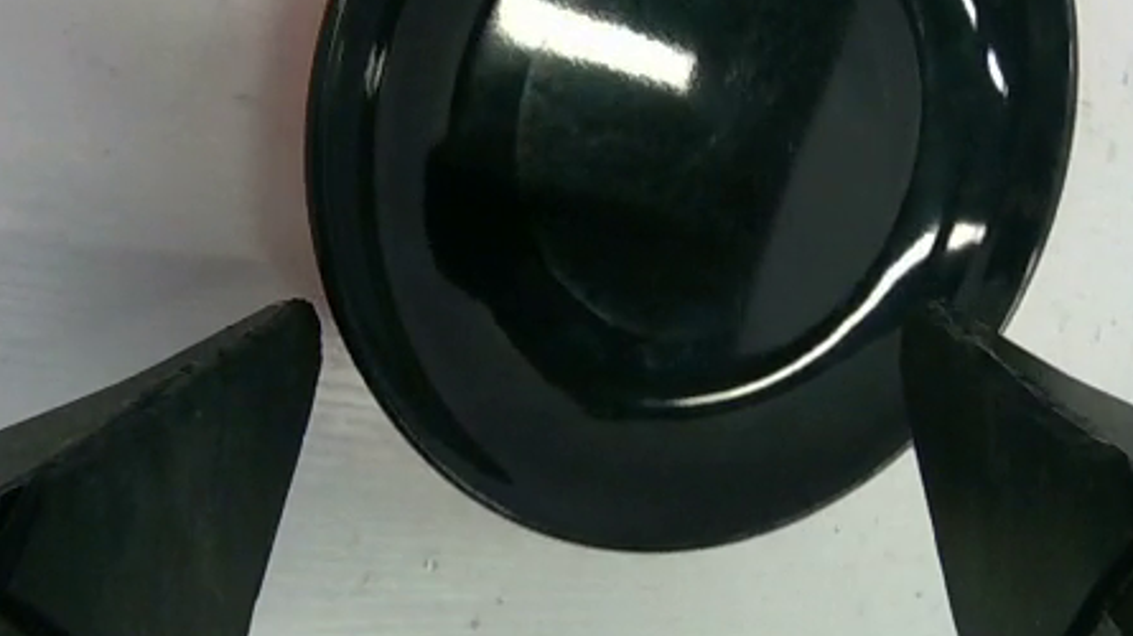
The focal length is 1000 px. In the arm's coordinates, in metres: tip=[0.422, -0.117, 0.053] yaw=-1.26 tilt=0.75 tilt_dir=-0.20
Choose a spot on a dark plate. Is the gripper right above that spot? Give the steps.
Dark plate: pixel (693, 82)
Spot straight below the gripper: (536, 320)
Offset right in the image ≈ 0.031 m
Offset up in the image ≈ 0.041 m
Image right, in the arm's axes = (cos(yaw), sin(yaw)) = (cos(-1.26), sin(-1.26)) = (0.306, -0.952)
Image up, in the arm's axes = (-sin(yaw), cos(yaw)) = (0.952, 0.306)
Move = offset right × image right + offset up × image up = 0.031 × (0.306, -0.952) + 0.041 × (0.952, 0.306) = (0.049, -0.017) m
Target = tip + move = (0.422, -0.117) + (0.049, -0.017) = (0.471, -0.134) m
Length of the move = √(0.049² + (-0.017)²) = 0.052 m
Lined up (within 0.02 m)? 0.052 ≥ 0.02, so no
